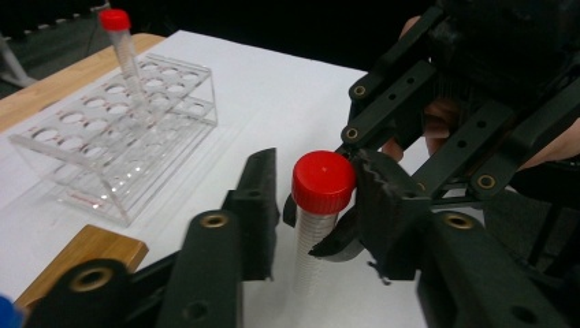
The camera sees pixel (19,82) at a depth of 140.2 centimetres.
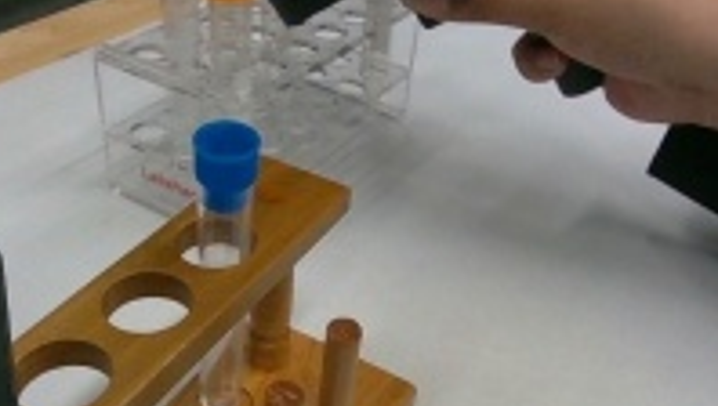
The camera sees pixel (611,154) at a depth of 44.7 centimetres.
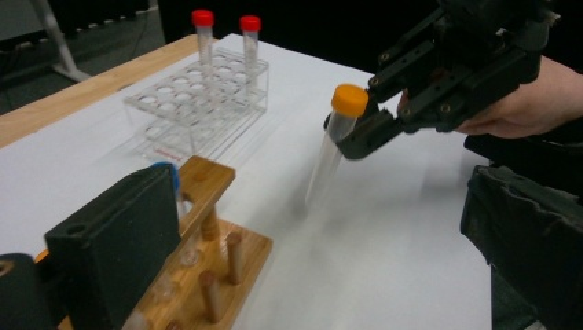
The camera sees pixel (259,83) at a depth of 42.7 centimetres.
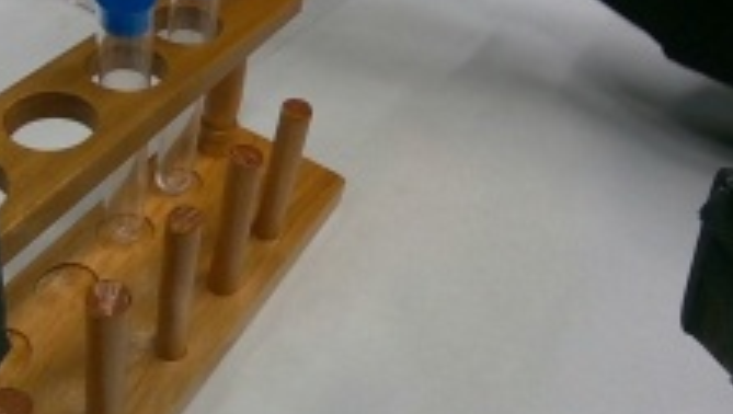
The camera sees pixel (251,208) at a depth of 20.7 centimetres.
